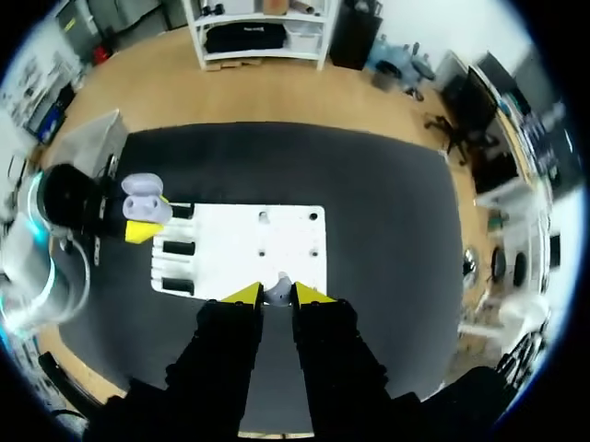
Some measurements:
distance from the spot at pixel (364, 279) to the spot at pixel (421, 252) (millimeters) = 144
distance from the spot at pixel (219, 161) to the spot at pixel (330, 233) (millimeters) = 238
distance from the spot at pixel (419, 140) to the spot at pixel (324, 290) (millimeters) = 1714
